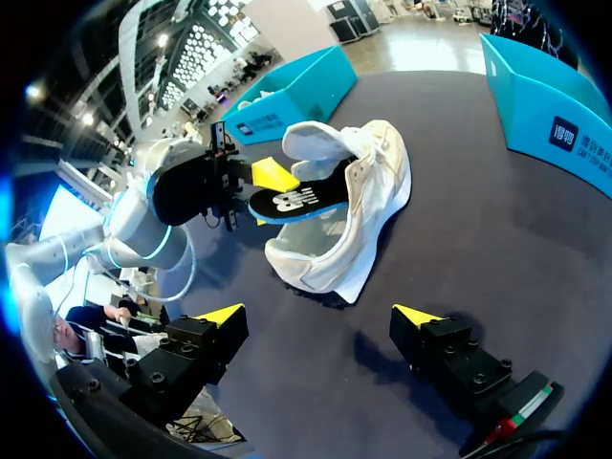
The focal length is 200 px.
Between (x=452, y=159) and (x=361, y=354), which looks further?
(x=452, y=159)

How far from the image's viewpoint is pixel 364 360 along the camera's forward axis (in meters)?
0.203

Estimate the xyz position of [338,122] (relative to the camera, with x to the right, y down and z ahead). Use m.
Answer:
(0.046, -0.267, 0.424)

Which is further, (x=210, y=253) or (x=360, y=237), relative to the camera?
(x=210, y=253)

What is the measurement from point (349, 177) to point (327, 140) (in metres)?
0.046

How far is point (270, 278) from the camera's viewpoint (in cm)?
32.7

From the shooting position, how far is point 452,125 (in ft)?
0.880

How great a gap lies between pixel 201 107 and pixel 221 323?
7917mm

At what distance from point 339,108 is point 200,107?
7523 mm

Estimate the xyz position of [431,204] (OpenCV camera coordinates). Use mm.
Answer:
(153, -42, 242)

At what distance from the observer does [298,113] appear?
39.0cm

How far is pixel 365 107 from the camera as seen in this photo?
1.329 feet

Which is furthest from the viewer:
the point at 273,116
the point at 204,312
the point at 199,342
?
the point at 273,116

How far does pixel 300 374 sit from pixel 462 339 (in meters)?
0.241

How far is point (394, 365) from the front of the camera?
184 mm

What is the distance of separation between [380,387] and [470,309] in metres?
0.138

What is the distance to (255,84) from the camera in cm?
59.3

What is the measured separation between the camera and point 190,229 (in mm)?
597

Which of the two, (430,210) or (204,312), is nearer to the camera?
(430,210)

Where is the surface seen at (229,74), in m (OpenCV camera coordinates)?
(-3.168, -5.704, 4.879)

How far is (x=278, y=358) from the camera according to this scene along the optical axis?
25.6cm

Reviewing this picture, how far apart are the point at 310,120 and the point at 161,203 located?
0.372 m

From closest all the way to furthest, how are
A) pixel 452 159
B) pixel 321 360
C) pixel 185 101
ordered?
pixel 321 360 < pixel 452 159 < pixel 185 101
